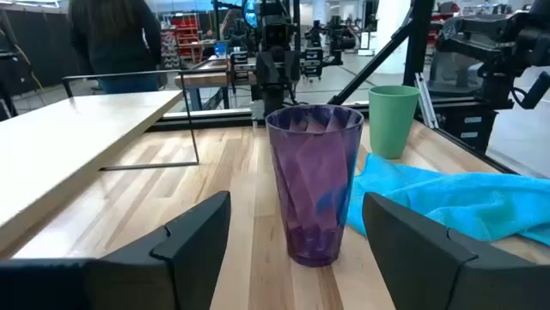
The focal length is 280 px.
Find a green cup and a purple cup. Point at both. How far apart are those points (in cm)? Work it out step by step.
Green cup: pixel (392, 99), depth ~ 46.5 cm
Purple cup: pixel (302, 158), depth ~ 23.9 cm
Difference across the image ~ 19.7 cm
Depth difference = 46.5 - 23.9 = 22.6 cm
Distance = sqrt(difference across the image**2 + depth difference**2) = sqrt(19.7**2 + 22.6**2) = 30.0 cm
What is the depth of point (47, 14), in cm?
292.8
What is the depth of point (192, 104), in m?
1.93
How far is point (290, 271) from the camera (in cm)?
29.4
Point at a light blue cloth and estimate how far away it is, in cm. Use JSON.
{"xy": [490, 205], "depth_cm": 33.2}
